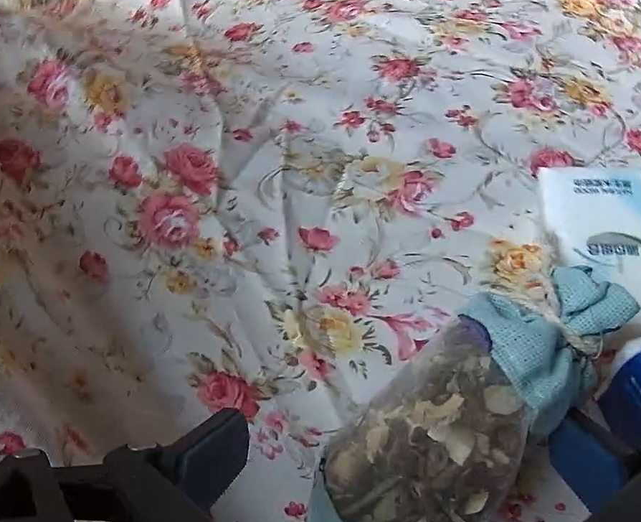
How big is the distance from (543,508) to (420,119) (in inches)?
7.50

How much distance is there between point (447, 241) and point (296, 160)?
0.08m

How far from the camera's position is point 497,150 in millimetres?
242

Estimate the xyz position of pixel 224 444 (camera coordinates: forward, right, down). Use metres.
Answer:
(0.118, -0.023, 0.042)

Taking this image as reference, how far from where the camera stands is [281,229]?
234mm

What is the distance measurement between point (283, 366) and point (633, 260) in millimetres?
139

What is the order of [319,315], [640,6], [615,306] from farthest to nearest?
[640,6] → [319,315] → [615,306]

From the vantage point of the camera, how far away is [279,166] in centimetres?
24.8

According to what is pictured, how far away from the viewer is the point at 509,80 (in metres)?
0.27

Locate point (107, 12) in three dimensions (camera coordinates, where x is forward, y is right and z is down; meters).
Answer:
(0.376, -0.177, -0.199)

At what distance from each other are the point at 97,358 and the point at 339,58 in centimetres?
21.9

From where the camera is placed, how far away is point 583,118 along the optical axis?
9.54 inches

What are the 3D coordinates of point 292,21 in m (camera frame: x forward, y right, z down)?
(0.337, -0.023, -0.162)

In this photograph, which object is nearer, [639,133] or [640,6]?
[639,133]

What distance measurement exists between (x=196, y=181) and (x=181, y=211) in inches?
0.62

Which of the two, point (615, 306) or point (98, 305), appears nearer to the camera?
point (615, 306)

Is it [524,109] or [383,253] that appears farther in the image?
[524,109]

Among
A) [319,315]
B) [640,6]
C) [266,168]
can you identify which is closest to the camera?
[319,315]

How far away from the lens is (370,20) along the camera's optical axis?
318mm

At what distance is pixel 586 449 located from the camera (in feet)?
0.34

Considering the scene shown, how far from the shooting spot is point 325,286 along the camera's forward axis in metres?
0.23

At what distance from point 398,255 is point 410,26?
163 millimetres

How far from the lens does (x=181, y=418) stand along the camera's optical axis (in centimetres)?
18.9
